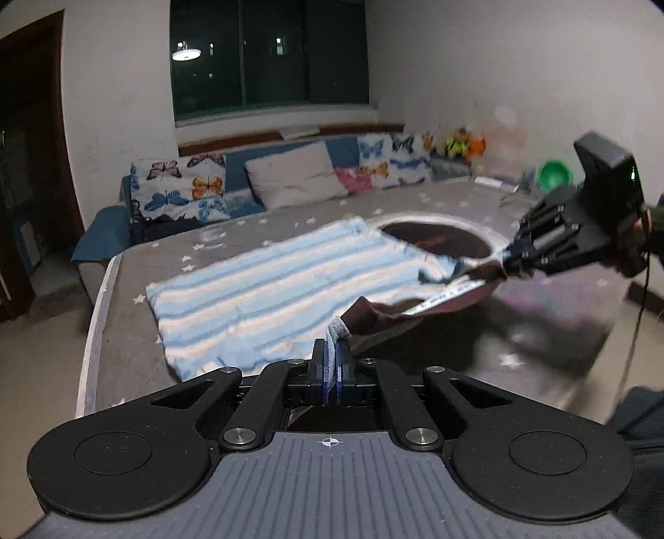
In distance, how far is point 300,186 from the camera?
6.344 ft

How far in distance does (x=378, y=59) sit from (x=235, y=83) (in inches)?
58.73

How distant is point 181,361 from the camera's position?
0.930 feet

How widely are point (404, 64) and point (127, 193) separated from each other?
261.0 cm

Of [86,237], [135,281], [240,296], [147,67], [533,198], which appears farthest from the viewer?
[147,67]

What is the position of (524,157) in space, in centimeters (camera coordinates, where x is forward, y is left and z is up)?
(178.0, -137.6, 82.7)

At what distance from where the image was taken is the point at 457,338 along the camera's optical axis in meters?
0.311

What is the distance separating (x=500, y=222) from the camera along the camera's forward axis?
0.623 m

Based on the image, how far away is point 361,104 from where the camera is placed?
2.977m

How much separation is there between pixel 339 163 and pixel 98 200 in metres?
1.733

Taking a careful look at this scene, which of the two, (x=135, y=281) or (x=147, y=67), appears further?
(x=147, y=67)

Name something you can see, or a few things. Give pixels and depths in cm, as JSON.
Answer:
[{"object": "starry grey tabletop", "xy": [415, 203], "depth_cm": 75.0}]

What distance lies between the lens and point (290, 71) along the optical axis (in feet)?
8.282

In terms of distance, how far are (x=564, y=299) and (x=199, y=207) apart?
176.3 centimetres

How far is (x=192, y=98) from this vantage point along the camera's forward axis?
7.195 ft

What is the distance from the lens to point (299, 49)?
8.052 ft

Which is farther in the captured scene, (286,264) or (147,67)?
(147,67)

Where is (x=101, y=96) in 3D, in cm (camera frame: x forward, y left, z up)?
(132.7, 146.5, 113.1)
